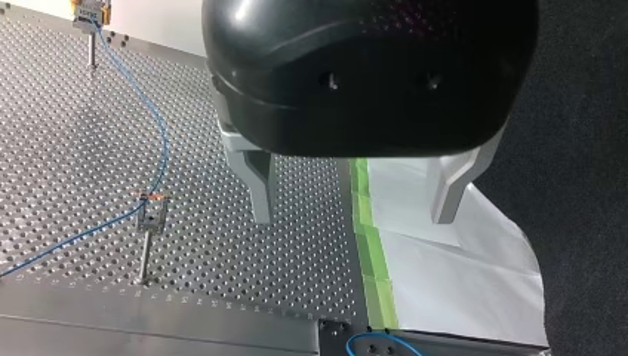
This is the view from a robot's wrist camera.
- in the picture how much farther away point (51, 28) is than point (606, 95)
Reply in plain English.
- Approximately 6.2 inches.
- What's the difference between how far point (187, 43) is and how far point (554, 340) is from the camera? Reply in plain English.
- It's 8.1 inches farther away.
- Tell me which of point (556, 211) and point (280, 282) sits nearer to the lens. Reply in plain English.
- That's point (280, 282).
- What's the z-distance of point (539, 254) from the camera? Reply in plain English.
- 36.1 inches.
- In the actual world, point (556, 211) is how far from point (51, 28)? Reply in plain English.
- Looks like 43.4 inches.
